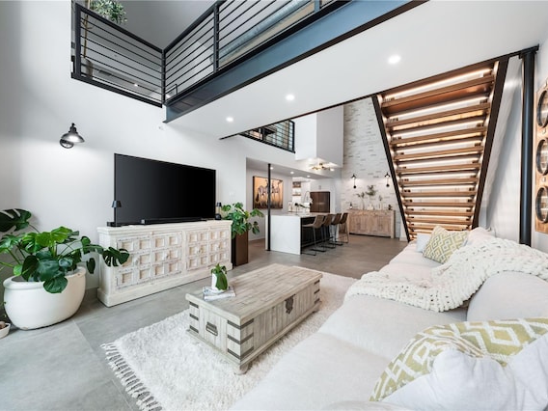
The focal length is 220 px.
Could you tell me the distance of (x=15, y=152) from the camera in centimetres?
240

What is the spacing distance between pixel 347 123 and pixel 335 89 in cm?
705

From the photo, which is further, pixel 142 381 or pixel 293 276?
pixel 293 276

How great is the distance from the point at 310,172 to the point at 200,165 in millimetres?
4194

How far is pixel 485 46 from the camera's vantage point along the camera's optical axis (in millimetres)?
1864

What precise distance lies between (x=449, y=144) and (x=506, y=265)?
2.42 metres

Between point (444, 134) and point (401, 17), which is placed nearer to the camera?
point (401, 17)

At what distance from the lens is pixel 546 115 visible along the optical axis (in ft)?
5.10

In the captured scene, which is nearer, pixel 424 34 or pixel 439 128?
pixel 424 34

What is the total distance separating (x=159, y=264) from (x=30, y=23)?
10.1 feet

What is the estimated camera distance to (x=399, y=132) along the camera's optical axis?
321 cm

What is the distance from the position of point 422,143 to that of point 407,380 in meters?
3.41

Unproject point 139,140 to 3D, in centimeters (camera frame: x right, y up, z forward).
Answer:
(-202, 98, 336)

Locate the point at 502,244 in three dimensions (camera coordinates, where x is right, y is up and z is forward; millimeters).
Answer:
(1587, -271, 1544)

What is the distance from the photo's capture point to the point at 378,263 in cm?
445

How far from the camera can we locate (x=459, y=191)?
345 cm

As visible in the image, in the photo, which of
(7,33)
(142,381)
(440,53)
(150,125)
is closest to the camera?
(142,381)

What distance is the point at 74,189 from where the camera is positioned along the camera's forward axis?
2.78 metres

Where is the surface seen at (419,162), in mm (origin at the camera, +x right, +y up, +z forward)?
(2248, 667, 3443)

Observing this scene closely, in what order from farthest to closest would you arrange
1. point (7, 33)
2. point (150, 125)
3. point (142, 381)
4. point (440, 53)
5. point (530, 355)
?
1. point (150, 125)
2. point (7, 33)
3. point (440, 53)
4. point (142, 381)
5. point (530, 355)

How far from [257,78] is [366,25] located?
3.68ft

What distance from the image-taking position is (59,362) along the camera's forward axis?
1.68m

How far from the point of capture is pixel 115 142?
3.11 meters
